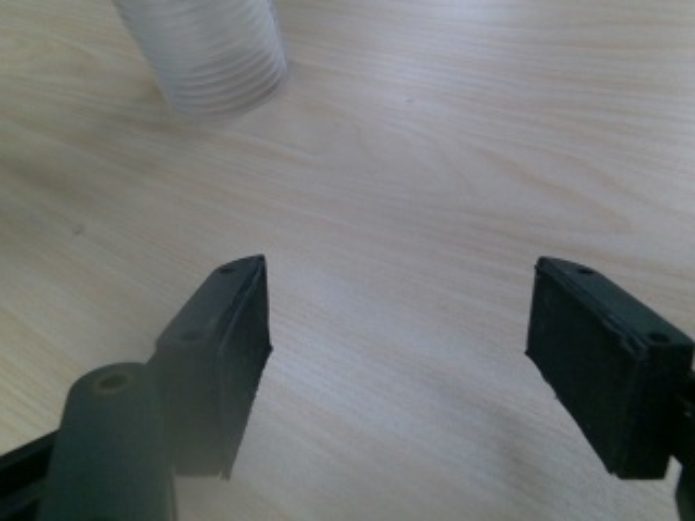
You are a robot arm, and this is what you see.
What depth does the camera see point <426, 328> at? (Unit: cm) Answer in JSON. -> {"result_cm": 15.2}
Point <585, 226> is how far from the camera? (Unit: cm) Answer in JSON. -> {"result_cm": 16.4}
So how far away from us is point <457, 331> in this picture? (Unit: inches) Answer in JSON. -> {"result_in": 5.9}
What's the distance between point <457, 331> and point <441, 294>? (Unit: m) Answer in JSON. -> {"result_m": 0.015}
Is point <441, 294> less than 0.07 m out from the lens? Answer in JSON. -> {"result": false}
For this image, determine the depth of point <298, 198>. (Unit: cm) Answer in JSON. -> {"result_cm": 19.8}
